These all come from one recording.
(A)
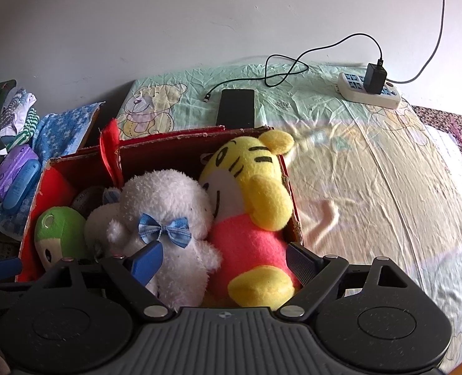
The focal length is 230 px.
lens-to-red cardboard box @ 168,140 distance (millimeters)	245
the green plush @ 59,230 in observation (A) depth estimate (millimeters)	187
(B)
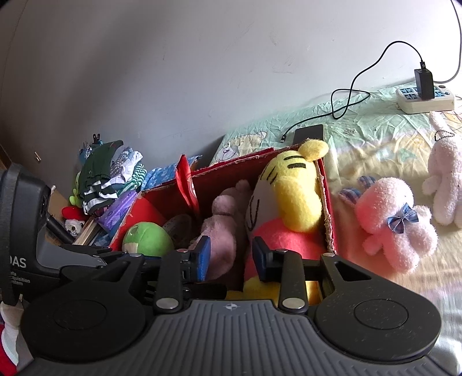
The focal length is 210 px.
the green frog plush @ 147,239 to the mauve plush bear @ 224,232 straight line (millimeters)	118
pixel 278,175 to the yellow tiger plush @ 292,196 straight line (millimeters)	35
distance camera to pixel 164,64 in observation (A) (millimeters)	564
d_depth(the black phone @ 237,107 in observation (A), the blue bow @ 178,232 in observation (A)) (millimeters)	285
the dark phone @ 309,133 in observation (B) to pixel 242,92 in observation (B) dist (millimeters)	274
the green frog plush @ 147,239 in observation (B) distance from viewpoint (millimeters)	253
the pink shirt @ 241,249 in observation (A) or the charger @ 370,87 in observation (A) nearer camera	pink shirt
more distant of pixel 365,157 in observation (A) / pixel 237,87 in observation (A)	pixel 237,87 in observation (A)
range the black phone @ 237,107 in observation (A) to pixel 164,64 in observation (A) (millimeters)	292
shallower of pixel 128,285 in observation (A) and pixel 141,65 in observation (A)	pixel 128,285 in observation (A)
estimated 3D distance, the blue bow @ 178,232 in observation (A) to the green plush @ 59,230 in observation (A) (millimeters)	138
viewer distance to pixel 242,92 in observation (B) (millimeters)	625
